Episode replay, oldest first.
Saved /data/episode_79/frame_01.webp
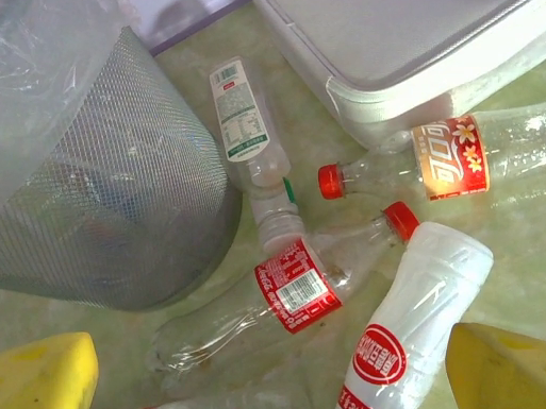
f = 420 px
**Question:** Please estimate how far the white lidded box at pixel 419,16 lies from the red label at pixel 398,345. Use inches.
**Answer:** About 9.8 in

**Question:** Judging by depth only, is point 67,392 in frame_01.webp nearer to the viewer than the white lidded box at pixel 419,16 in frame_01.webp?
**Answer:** Yep

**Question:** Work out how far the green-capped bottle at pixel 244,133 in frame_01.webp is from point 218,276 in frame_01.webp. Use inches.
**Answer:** About 5.6 in

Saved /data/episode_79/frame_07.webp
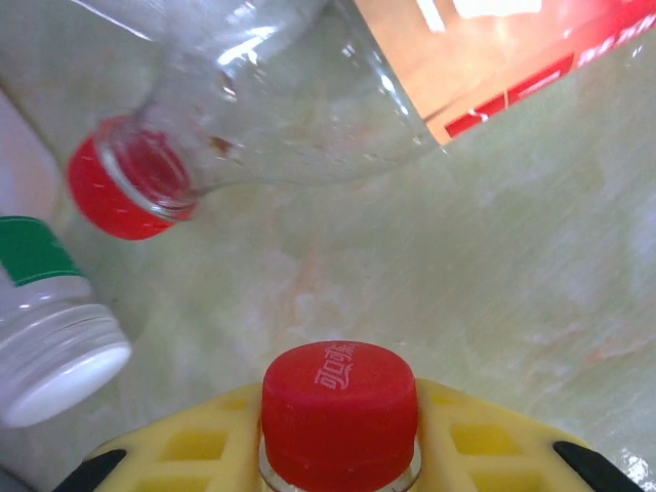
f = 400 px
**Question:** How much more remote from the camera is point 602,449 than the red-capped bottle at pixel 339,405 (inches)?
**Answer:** About 1.2 in

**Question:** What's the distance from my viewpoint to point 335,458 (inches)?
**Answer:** About 2.6 in

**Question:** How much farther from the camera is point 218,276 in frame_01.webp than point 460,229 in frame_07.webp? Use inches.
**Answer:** 11.8 in

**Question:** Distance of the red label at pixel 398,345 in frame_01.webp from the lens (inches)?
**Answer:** About 10.7 in

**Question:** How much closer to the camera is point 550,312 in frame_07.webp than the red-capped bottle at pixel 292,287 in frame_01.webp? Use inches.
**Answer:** 8.3 in

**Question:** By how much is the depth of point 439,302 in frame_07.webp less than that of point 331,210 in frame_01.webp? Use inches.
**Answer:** 11.0 in

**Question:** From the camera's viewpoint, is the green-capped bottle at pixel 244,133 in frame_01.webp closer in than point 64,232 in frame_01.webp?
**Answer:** Nope

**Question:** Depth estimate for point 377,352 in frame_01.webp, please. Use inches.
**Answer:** About 10.9 in

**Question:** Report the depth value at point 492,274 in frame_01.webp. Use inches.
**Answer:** About 12.6 in

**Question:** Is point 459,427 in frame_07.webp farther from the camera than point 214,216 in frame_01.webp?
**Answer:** Nope

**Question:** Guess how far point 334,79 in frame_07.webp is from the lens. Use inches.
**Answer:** About 4.6 in

